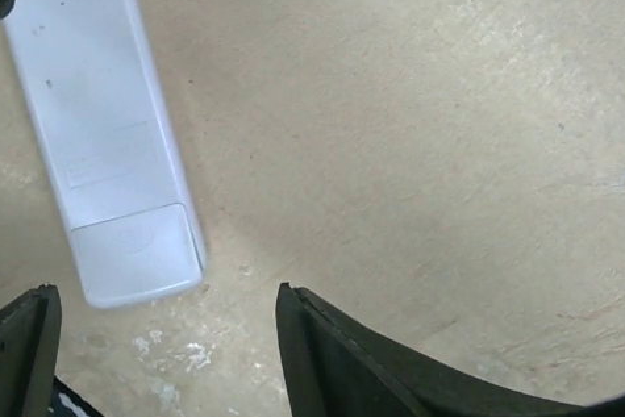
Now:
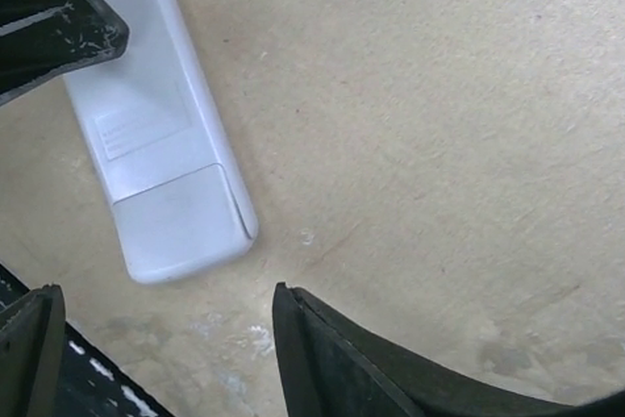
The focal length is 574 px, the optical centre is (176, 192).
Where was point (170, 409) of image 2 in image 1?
[105, 414]
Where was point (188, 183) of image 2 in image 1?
[151, 218]
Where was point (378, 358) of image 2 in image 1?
on the gripper
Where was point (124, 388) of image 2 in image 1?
[61, 396]
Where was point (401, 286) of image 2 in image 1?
hidden
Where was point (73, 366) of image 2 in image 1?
hidden
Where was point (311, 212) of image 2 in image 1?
[254, 247]
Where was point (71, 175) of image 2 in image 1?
[19, 191]
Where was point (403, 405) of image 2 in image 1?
on the gripper
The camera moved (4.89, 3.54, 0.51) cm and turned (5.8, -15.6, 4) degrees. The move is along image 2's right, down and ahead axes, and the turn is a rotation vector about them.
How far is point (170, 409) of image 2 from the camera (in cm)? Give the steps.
Same point in image 1: (105, 414)
Lens distortion: small
Corrected for the turn = (105, 414) rotated by (-5.8, 15.6, -4) degrees = (281, 485)
Shift in x = 281 - 170 = 111 px
Pixels from centre = 281 - 176 = 105 px
Depth = (focal length * move right - pixels from centre * move ahead) / shift = (574 * 4.89 - 105 * 0.51) / 111 = (2806.86 - 53.55) / 111 = 2753.31 / 111 = 24.8 cm
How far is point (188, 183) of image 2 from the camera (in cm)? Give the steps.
Same point in image 1: (151, 218)
Lens distortion: small
Corrected for the turn = (151, 218) rotated by (-5.8, 15.6, -4) degrees = (314, 275)
Shift in x = 314 - 188 = 126 px
Pixels from centre = 314 - 176 = 138 px
Depth = (focal length * move right - pixels from centre * move ahead) / shift = (574 * 4.89 - 138 * 0.51) / 126 = (2806.86 - 70.38) / 126 = 2736.48 / 126 = 21.7 cm
